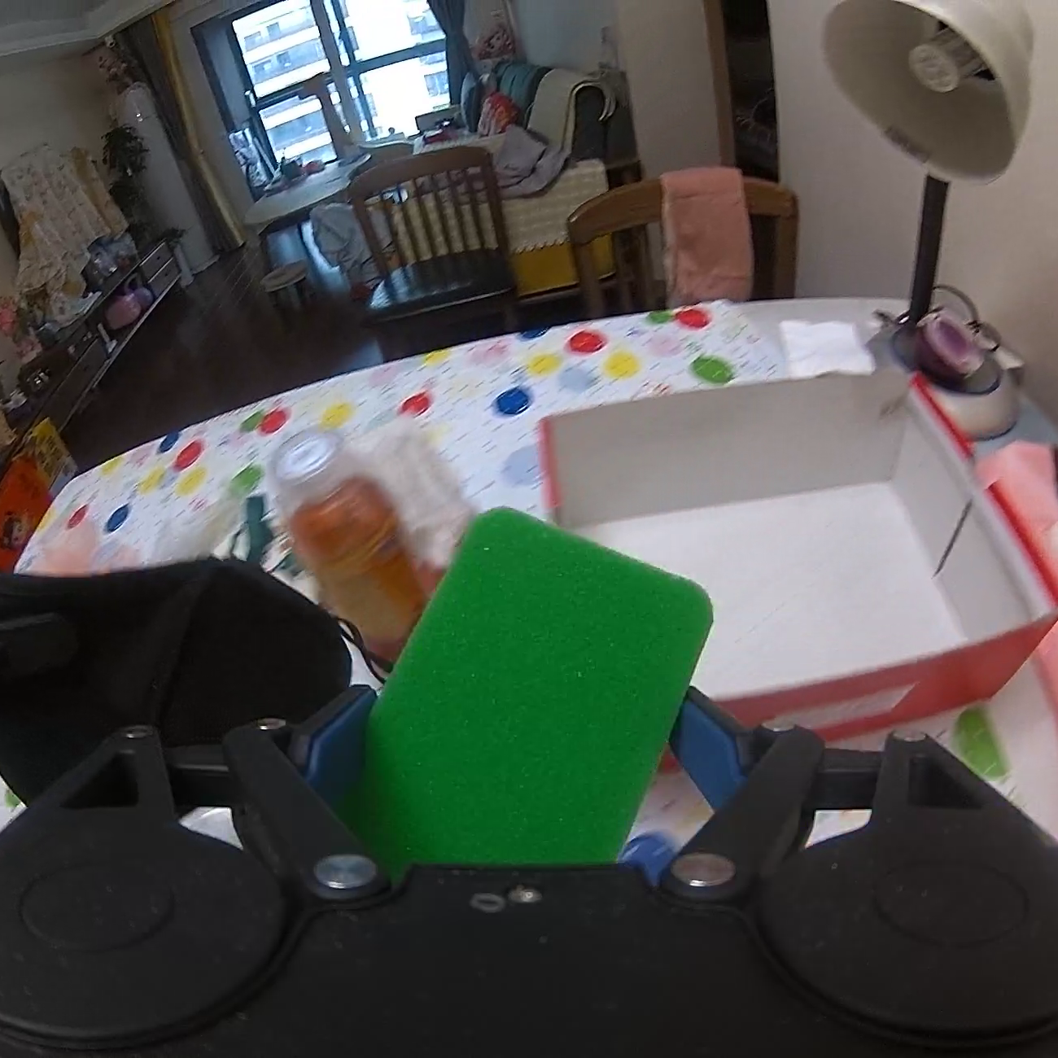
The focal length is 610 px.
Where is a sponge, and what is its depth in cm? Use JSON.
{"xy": [539, 700], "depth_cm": 12.9}
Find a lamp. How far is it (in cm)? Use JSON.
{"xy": [930, 139], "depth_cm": 25.6}
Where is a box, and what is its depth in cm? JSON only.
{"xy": [801, 552], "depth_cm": 39.5}
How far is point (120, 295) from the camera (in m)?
2.80
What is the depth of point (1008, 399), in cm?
42.5
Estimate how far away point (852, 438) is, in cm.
38.8
